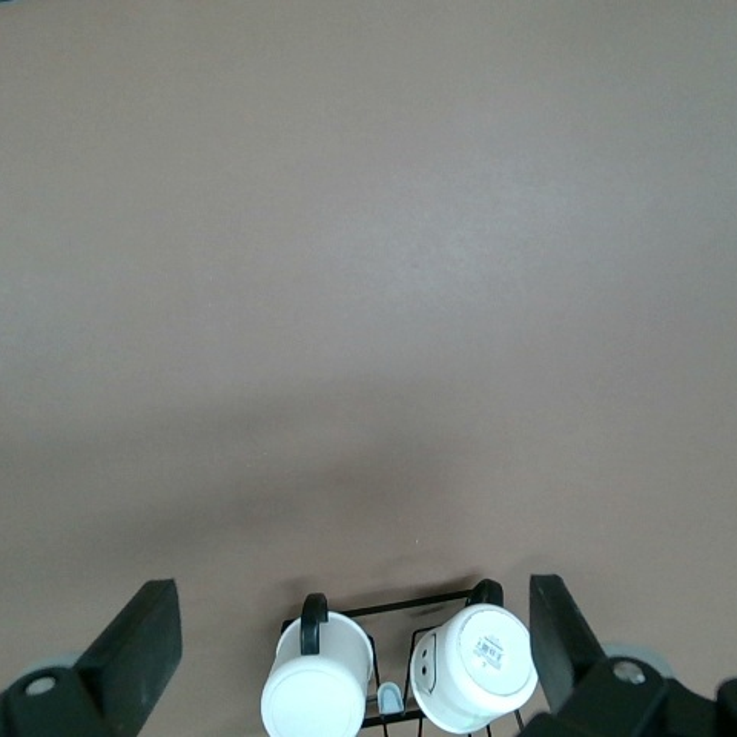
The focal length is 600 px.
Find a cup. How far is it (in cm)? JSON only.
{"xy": [315, 694], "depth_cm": 49.6}
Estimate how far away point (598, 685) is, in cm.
10.1
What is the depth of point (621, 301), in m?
0.607
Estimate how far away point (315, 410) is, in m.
0.617
